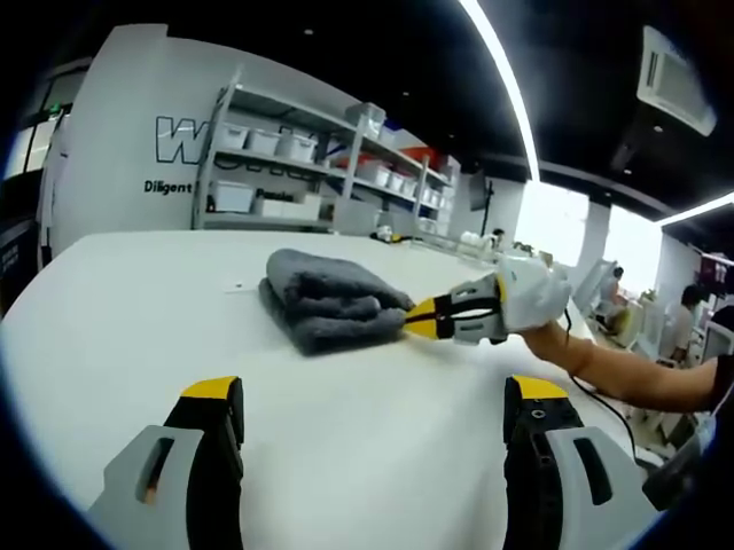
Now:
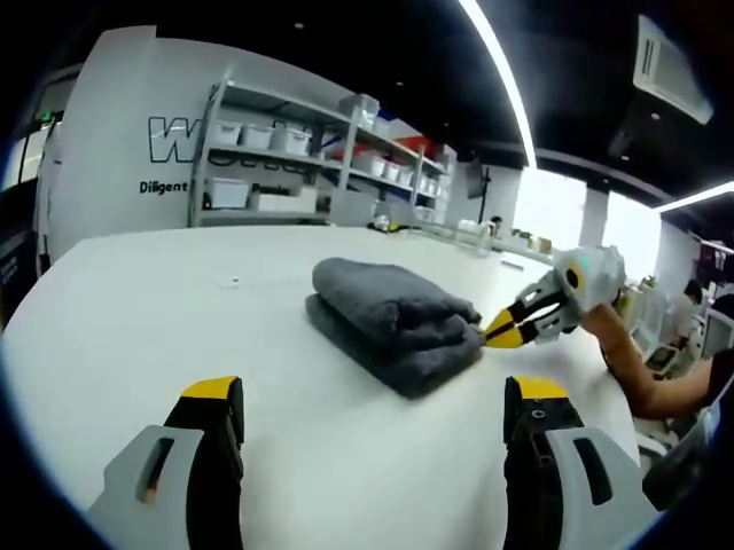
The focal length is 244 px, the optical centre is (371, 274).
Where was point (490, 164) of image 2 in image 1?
[493, 177]
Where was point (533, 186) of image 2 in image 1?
[536, 199]
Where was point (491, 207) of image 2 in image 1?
[493, 220]
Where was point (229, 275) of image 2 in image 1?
[232, 280]
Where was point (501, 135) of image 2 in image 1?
[505, 148]
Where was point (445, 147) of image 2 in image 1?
[449, 158]
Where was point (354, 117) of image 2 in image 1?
[360, 126]
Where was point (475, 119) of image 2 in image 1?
[479, 131]
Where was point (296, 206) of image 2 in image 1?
[299, 213]
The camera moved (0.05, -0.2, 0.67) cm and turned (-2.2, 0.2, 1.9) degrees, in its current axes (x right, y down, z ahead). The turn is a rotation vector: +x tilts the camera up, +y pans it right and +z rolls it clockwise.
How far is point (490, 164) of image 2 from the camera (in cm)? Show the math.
Match in image 1: (493, 177)
Lens distortion: too large to triangulate
Depth by eye ≈ 506.3 cm
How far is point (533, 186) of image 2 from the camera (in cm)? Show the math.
Match in image 1: (536, 199)
Lens distortion: too large to triangulate
Depth by eye ≈ 457.3 cm
